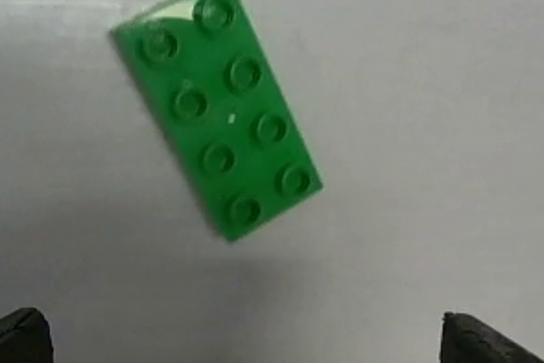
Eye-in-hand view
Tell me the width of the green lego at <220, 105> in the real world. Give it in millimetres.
33 millimetres.
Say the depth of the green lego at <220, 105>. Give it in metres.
0.186 metres.
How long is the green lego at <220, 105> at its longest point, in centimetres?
6.3 centimetres.
